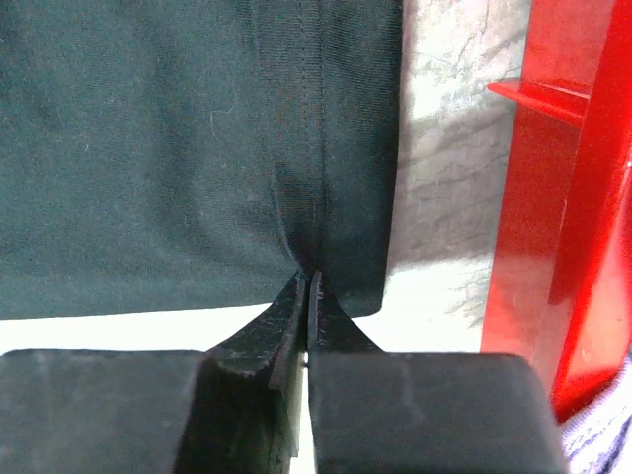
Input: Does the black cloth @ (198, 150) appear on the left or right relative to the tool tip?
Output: left
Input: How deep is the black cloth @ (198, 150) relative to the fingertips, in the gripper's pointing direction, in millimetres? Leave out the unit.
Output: 30
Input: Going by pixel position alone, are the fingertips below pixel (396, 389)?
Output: no
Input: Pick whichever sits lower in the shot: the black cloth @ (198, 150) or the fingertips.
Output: the fingertips
